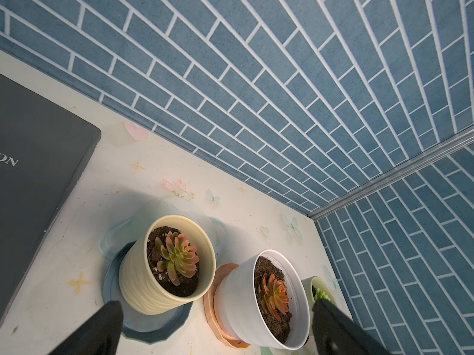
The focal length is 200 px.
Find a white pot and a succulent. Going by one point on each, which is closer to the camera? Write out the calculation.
White pot: pixel (145, 295), depth ≈ 23.0 cm
Succulent: pixel (179, 253), depth ≈ 25.6 cm
Compare the depths: 23.0 < 25.6
Answer: white pot
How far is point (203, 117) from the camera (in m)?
0.500
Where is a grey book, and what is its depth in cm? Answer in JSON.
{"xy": [17, 147], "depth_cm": 25.6}
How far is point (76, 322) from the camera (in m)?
0.236
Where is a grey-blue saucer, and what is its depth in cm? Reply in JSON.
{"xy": [149, 329], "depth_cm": 27.5}
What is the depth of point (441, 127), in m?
0.573
